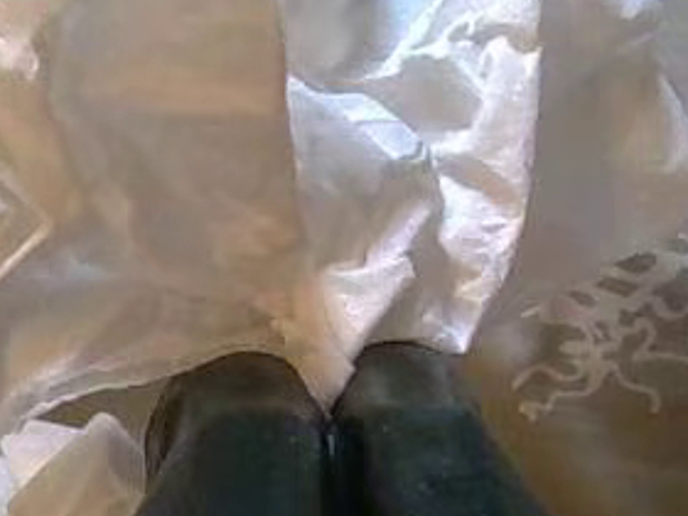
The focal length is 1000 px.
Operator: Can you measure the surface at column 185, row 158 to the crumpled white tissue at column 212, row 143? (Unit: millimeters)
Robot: 3 mm
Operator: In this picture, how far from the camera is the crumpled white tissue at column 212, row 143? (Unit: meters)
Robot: 0.090 m
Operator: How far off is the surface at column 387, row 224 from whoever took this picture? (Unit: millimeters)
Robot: 96 mm
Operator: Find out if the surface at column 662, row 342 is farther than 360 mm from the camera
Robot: no
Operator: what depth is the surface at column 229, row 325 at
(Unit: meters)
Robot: 0.097 m
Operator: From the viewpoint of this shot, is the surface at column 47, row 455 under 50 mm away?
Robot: no
